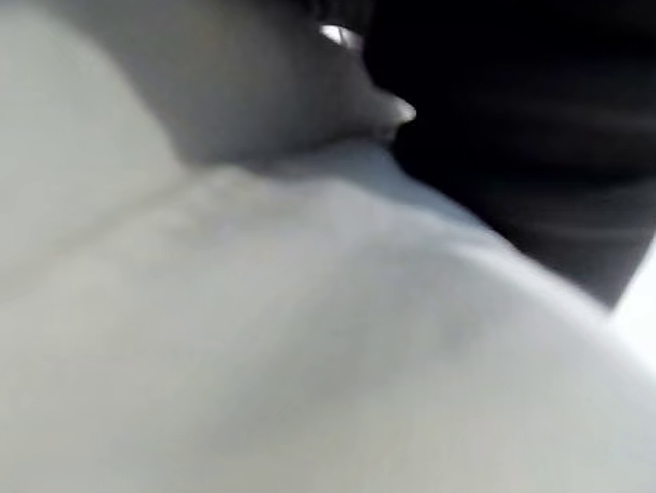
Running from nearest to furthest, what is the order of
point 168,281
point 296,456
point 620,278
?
1. point 296,456
2. point 168,281
3. point 620,278

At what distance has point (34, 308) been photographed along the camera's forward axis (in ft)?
0.146

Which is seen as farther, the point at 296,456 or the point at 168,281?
the point at 168,281

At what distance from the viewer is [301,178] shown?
8.5 centimetres

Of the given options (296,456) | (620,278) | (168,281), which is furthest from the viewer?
(620,278)

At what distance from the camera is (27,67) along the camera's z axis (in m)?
0.061

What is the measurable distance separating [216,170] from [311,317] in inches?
1.20

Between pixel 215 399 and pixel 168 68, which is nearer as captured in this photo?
pixel 215 399

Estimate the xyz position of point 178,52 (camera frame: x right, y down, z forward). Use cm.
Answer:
(-2.8, -3.6, 8.0)

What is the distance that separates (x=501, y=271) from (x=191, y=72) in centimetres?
6.6

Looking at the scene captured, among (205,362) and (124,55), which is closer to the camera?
(205,362)

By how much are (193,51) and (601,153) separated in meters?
0.080

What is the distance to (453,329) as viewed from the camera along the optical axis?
1.90 inches

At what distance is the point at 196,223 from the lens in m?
0.063

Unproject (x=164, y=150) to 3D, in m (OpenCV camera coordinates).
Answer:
(-0.026, -0.015, 0.068)

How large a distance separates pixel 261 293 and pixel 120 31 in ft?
0.167

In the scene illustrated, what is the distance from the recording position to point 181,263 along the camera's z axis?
6.2cm

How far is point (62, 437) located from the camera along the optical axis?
0.144 ft

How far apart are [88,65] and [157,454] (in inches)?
2.34

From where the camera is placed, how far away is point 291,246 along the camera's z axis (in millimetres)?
73

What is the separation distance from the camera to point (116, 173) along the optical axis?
0.061 meters

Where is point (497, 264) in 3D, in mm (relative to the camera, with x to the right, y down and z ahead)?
(29, 3, 73)
